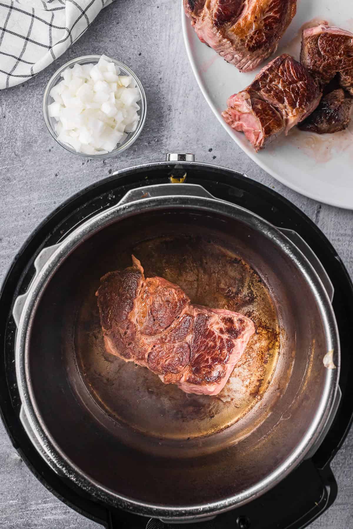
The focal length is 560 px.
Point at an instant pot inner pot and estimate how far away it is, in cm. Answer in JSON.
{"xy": [155, 412], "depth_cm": 46.2}
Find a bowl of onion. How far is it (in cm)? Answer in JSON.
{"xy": [94, 107], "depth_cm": 45.9}
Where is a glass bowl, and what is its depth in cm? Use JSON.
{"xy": [53, 120], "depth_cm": 47.6}
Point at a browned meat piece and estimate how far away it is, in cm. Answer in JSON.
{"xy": [170, 331], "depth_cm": 45.3}
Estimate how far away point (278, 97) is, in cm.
44.3
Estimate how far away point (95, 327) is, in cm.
46.6
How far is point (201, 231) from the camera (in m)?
0.460
